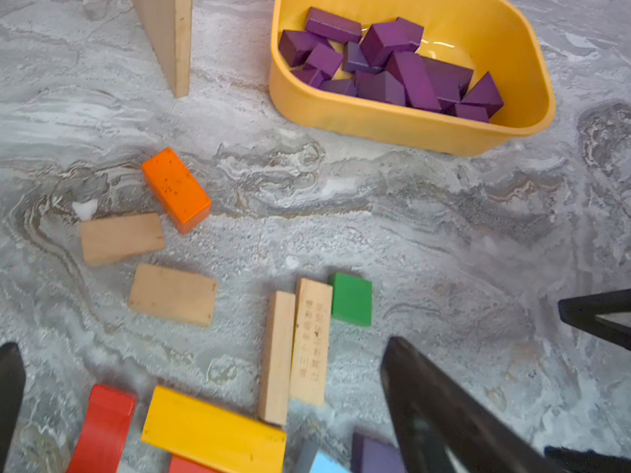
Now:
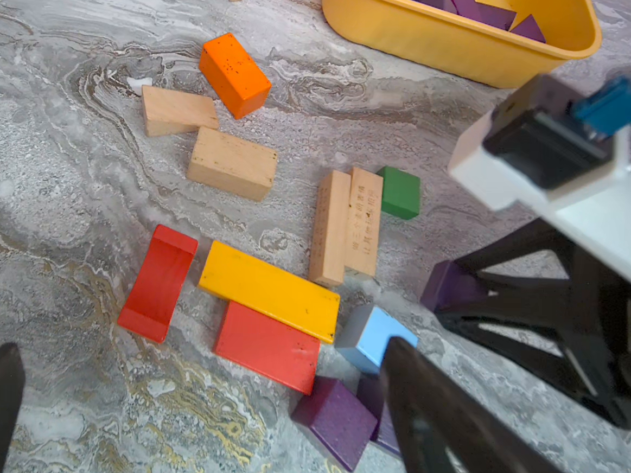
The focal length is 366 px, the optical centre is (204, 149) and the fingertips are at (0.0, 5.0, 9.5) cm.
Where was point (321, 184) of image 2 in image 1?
[270, 298]
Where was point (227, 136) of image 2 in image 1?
[165, 269]
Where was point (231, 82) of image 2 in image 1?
[170, 205]
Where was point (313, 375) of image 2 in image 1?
out of view
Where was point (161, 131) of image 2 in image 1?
[104, 263]
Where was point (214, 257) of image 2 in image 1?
[156, 406]
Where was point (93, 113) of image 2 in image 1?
[38, 248]
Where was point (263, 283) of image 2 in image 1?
[205, 431]
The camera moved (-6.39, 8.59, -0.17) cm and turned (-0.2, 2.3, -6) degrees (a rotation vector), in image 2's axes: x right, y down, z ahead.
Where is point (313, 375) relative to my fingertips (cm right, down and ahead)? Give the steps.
In image 1: out of view, so can't triangulate
Estimated depth ≈ 21.8 cm
Right of the camera ≈ 6.5 cm
Down from the camera ≈ 12.6 cm
From the fingertips = (right, down, depth) − fingertips = (6.5, 12.6, 21.8) − (0.0, 5.0, 9.5) = (6.5, 7.6, 12.3) cm
If I closed now, would that point be between the fingertips? no
